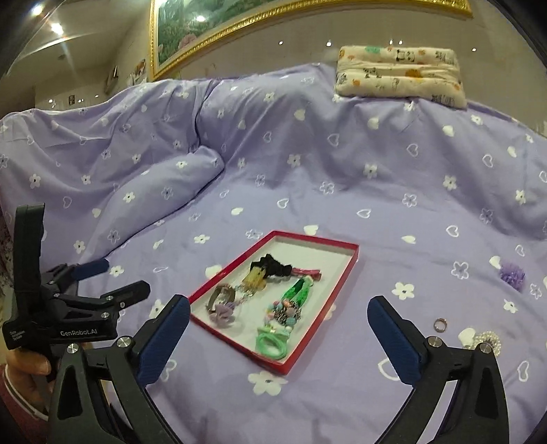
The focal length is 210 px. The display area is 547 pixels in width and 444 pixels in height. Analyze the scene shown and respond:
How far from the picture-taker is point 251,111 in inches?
27.50

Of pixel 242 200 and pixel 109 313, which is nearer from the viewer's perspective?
pixel 109 313

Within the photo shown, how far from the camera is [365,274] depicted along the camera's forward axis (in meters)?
0.356

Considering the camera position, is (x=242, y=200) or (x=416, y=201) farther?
(x=242, y=200)

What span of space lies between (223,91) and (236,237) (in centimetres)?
70.6

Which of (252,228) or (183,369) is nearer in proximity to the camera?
(183,369)

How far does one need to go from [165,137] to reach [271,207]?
639 millimetres

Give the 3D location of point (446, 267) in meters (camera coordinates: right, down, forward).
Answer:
(0.336, 0.083, 0.308)

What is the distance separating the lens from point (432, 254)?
0.346 metres

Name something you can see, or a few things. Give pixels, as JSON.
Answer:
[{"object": "purple flower scrunchie", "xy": [512, 274]}, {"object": "small ring", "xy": [439, 324]}]

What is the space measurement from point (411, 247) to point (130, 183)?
873 millimetres

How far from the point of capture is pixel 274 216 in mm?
593

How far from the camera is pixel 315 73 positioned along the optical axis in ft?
2.064

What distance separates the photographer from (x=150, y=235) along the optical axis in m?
0.590

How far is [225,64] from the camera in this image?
3.018ft

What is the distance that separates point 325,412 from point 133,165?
0.937 metres

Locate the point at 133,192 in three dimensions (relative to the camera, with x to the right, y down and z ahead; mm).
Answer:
(-474, -106, 609)

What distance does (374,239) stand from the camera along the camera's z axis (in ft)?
1.414
